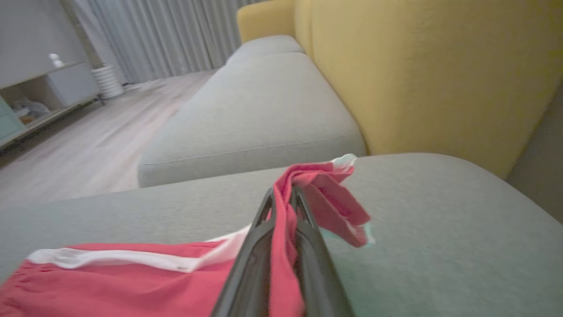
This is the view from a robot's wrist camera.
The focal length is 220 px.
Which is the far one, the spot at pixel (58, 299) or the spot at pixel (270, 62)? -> The spot at pixel (270, 62)
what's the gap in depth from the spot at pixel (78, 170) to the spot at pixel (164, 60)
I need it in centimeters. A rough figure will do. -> Approximately 183 centimetres
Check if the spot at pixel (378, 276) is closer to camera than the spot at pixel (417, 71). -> Yep
